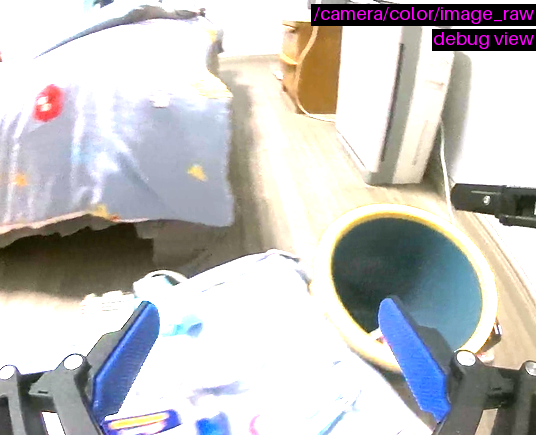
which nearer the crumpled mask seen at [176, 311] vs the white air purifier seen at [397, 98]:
crumpled mask
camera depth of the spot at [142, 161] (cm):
43.2
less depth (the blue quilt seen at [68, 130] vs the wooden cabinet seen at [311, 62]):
blue quilt
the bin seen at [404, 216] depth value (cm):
39.7
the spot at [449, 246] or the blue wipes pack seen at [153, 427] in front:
blue wipes pack seen at [153, 427]
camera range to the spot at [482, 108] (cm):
59.5
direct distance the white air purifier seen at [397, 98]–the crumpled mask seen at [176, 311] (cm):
77.1
